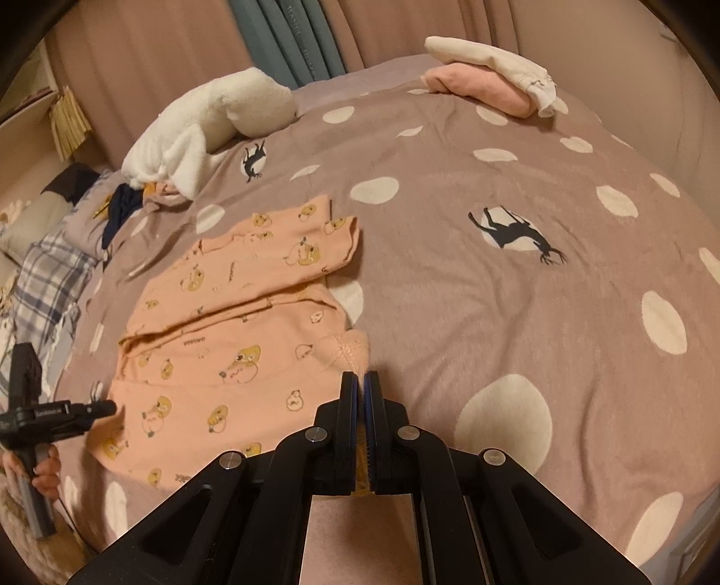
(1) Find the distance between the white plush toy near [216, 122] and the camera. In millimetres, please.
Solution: Approximately 461mm
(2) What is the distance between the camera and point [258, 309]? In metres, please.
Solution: Approximately 0.265m
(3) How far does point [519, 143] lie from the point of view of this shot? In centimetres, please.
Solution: Approximately 34.5cm
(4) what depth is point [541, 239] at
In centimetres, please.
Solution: Approximately 22.0cm
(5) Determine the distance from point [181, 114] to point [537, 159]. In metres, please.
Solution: Approximately 0.720m
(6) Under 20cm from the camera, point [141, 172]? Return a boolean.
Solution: False
